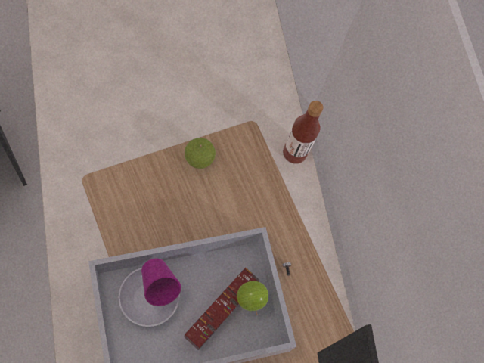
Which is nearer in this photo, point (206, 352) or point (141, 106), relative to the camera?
point (206, 352)

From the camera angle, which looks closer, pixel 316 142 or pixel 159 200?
pixel 159 200

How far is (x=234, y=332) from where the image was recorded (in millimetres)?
1385

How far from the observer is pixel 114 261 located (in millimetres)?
1339

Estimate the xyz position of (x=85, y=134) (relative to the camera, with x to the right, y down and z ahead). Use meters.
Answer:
(-0.366, -0.109, 1.518)

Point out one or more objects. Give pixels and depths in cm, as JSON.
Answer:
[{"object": "cup", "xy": [162, 286], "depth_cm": 135.3}]

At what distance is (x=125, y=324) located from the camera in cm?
136.4

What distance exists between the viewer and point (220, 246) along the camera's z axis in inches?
56.28

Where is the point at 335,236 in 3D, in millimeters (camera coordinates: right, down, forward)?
(357, 209, 2474)

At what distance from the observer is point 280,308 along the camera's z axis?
1354 millimetres

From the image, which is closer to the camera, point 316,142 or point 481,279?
point 481,279

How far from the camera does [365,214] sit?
7.162 ft

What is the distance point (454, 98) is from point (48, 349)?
5.063 feet

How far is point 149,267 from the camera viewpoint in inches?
52.13

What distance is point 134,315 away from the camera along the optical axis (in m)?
1.359

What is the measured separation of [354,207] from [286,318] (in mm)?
1013

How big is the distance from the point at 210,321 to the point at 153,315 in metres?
0.123

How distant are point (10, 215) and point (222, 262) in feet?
3.994
